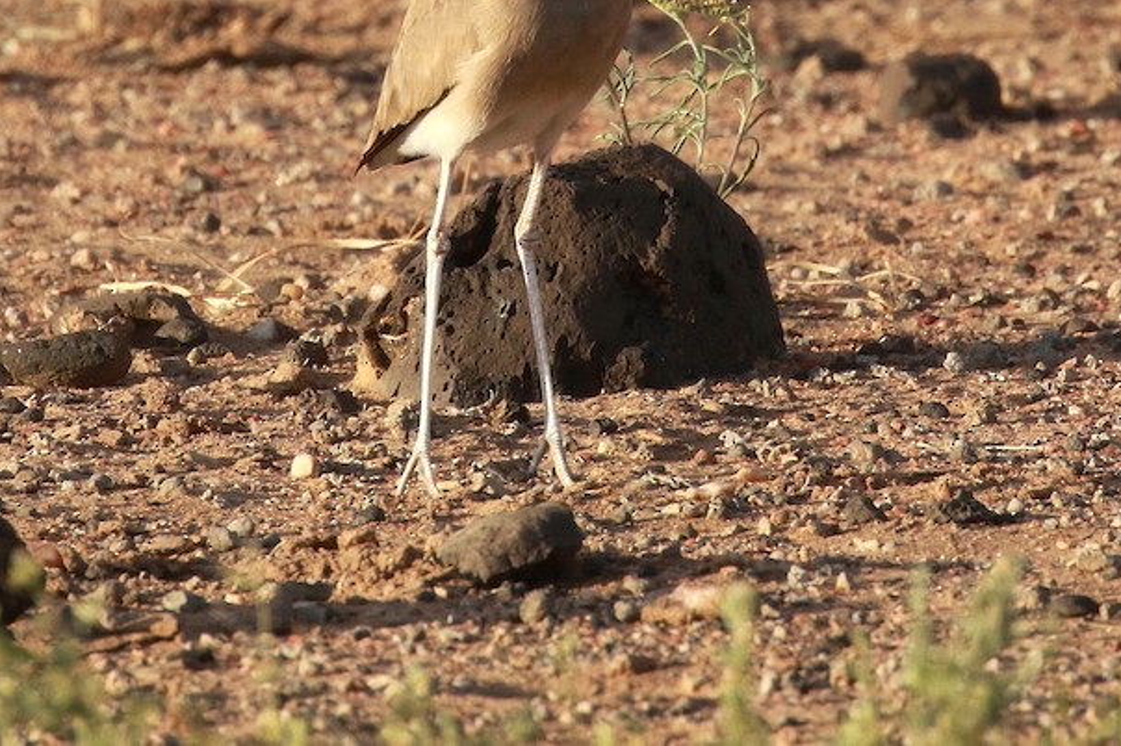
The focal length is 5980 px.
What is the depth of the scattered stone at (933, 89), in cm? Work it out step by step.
Edge pixels: (877, 92), (1002, 92)
Physical size ≈ 24.2 cm
Size in pixels = 1002 − 877 = 125 px
Depth = focal length × physical size / size in pixels = 5980 × 24.2 / 125 = 1157.7 cm
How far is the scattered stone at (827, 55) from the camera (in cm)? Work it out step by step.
Edge pixels: (776, 58), (866, 58)
Physical size ≈ 18.3 cm
Size in pixels = 866 − 776 = 90 px
Depth = focal length × physical size / size in pixels = 5980 × 18.3 / 90 = 1215.9 cm
